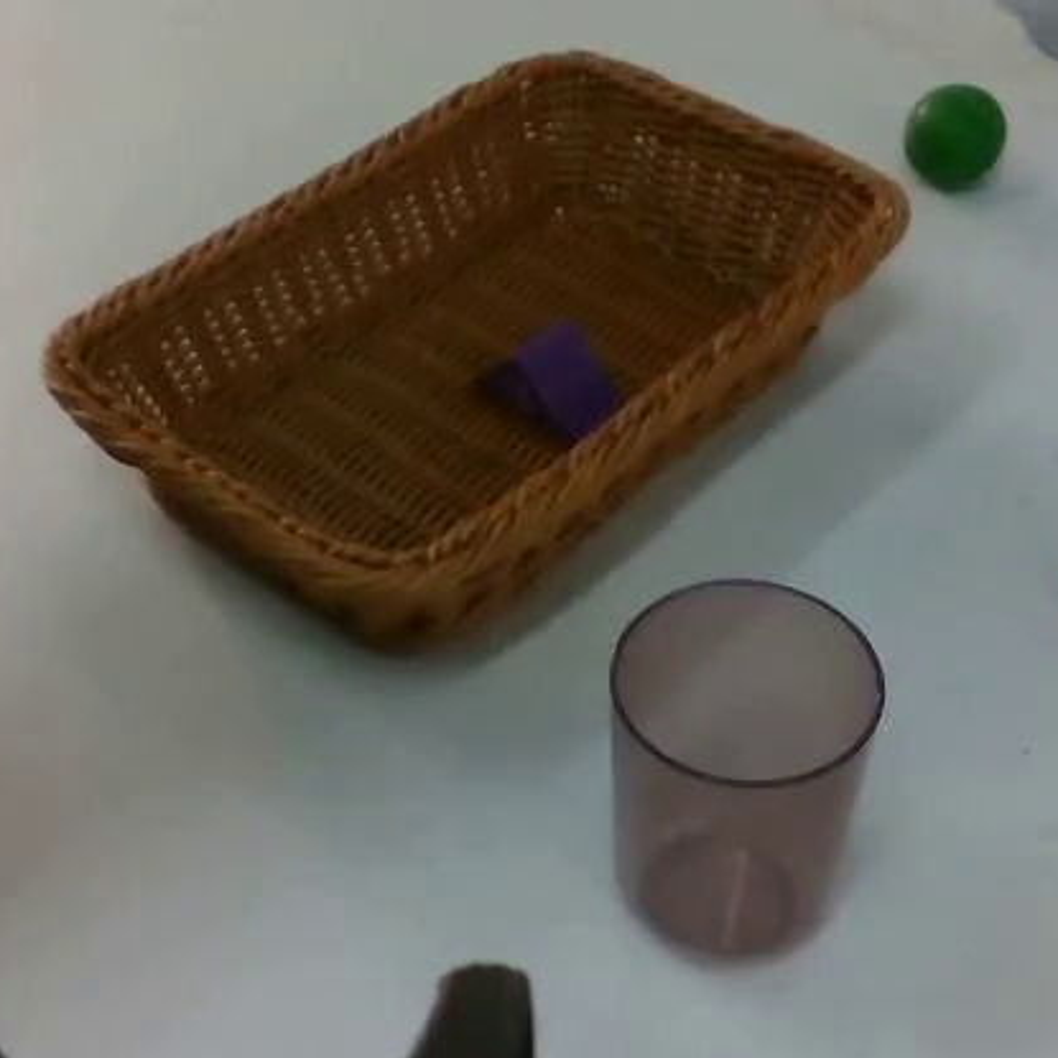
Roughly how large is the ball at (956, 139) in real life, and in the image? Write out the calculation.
Physical size ≈ 4.4 cm
Edge pixels: (956, 85), (956, 189)
Apparent size = 189 - 85 = 104 px
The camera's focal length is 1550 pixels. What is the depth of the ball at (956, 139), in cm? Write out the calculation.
Depth = focal length × physical size / apparent size = 1550 × 4.4 / 104 = 65.6 cm
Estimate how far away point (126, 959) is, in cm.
44.9
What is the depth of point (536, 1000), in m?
0.435
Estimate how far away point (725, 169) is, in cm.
63.9
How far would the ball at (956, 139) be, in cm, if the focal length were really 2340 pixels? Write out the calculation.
Depth = focal length × physical size / apparent size = 2340 × 4.4 / 104 = 99.0 cm
